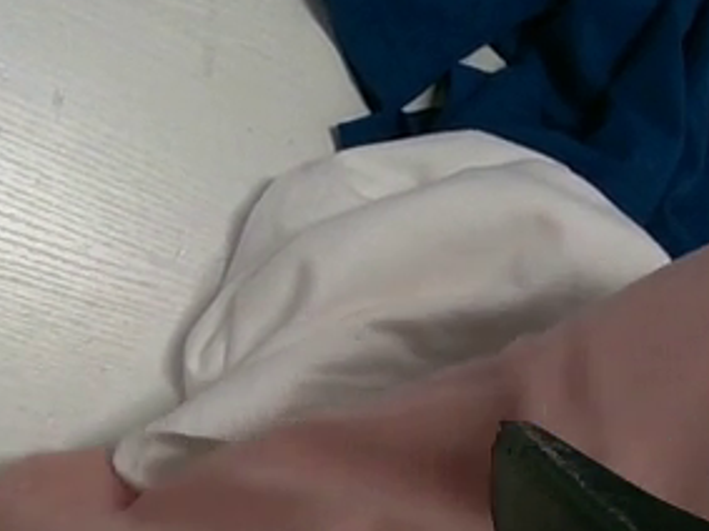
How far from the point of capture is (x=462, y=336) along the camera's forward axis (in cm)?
36.9

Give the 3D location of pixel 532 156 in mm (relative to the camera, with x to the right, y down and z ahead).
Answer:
(71, -43, 410)

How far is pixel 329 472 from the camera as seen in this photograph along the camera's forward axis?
31.8 cm

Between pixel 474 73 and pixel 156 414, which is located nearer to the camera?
pixel 156 414

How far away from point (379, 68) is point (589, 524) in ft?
1.116

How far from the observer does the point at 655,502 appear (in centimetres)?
10.7

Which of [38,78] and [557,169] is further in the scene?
[557,169]

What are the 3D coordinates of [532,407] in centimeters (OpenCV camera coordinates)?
(5.0, 4.1, 28.8)

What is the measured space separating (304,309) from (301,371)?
23 mm

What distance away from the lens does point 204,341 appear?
14.58 inches

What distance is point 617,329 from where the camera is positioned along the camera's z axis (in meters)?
0.286

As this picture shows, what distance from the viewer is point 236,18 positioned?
1.308 ft

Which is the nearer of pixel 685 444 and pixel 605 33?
pixel 685 444

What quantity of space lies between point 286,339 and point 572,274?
0.111 metres

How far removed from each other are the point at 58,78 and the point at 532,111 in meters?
0.212

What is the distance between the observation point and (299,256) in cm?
36.0

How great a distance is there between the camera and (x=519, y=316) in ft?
1.227

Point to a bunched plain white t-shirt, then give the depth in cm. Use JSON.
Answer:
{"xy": [417, 256], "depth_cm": 36.6}
